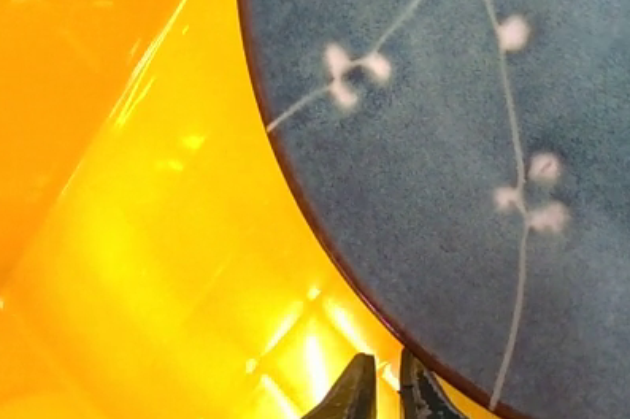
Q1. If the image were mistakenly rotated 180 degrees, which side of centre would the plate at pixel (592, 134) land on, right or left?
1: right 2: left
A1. 2

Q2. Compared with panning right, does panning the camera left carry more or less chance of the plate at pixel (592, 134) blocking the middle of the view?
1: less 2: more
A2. 1

